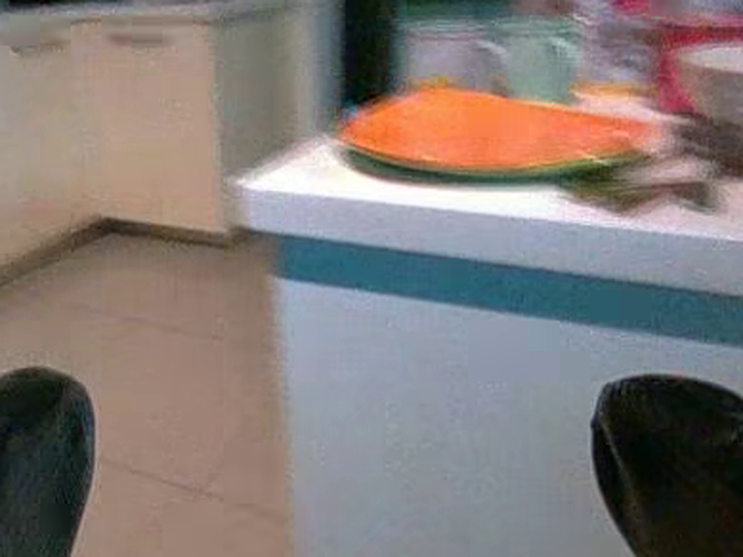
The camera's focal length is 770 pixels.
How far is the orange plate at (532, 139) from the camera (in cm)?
59.5
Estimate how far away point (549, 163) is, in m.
0.519
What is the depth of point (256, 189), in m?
0.558
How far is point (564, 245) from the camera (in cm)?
47.6
